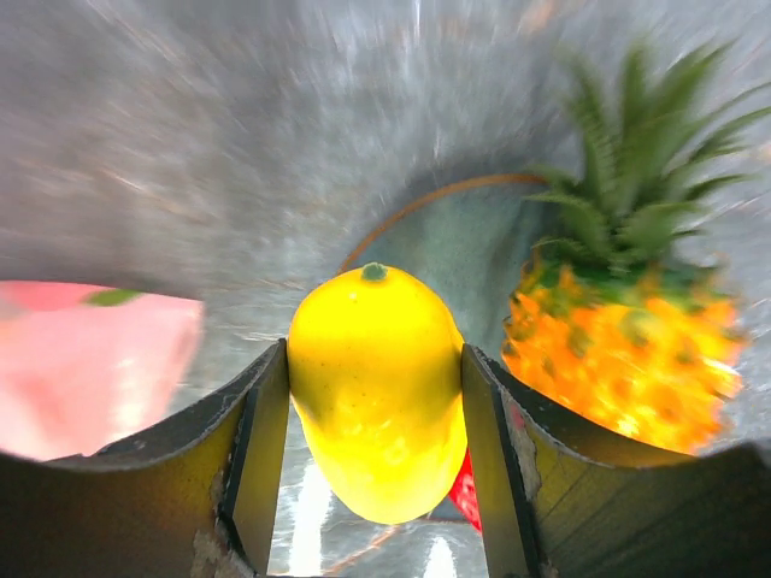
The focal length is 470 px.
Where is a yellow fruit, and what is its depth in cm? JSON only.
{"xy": [374, 342], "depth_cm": 12.9}
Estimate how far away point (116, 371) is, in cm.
21.8
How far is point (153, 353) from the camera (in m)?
0.228
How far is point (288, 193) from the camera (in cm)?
24.6
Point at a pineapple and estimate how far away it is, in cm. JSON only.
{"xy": [622, 331], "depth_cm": 18.3}
